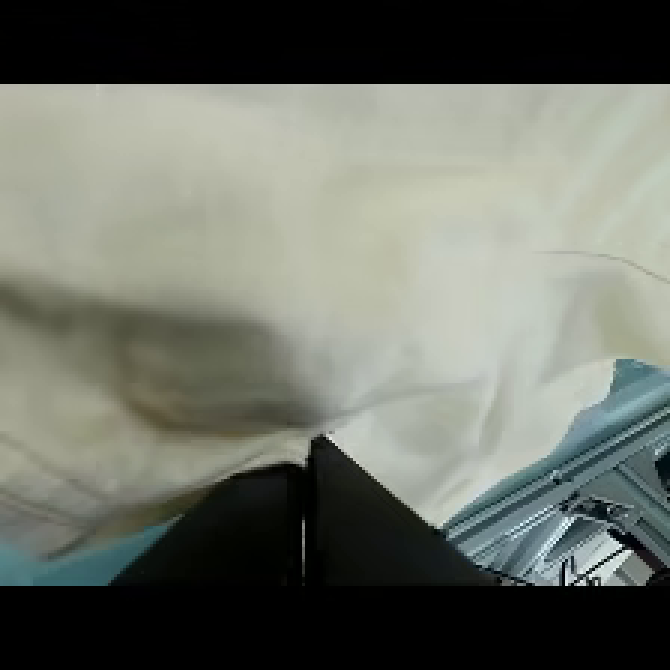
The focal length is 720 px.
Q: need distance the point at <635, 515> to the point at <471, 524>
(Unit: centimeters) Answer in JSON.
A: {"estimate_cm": 10.3}
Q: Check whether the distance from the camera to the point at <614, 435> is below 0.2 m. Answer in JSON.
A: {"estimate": false}
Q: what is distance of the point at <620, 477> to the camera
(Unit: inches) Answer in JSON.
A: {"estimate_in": 15.6}
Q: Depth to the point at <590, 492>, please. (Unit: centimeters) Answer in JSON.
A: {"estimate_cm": 38.3}
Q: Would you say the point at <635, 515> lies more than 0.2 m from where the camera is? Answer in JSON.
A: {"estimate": true}
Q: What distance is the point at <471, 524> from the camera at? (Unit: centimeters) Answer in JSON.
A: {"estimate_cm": 35.8}
